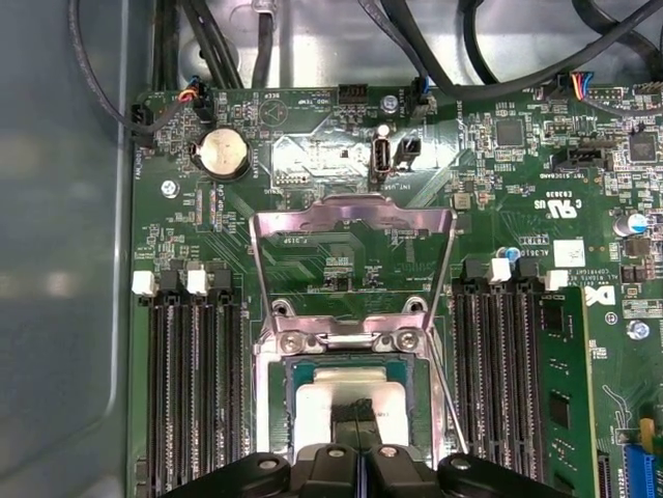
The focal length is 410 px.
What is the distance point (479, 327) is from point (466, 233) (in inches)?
1.53

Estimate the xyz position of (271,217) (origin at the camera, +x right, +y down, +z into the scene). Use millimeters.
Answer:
(-17, -10, 120)

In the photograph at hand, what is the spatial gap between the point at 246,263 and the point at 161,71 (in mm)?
104

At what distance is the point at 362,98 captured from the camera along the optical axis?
177mm

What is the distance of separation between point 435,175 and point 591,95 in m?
0.08

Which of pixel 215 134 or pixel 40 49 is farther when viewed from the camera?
pixel 215 134

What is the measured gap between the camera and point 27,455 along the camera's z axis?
11.5 centimetres

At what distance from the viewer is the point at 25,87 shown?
11.6 cm

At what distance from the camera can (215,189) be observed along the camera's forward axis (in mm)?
175

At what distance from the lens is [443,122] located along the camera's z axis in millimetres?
178

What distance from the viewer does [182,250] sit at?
17.2 cm

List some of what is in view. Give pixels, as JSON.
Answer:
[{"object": "cpu cover", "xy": [352, 221]}]

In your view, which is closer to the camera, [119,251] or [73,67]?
[73,67]

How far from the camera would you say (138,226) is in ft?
0.57

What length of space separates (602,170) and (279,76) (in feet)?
0.50

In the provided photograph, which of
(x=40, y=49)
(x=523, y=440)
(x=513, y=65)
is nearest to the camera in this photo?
(x=40, y=49)

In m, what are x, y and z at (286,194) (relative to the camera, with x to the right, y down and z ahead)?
(-0.018, -0.025, 0.175)

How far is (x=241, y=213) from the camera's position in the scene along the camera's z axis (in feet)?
0.57
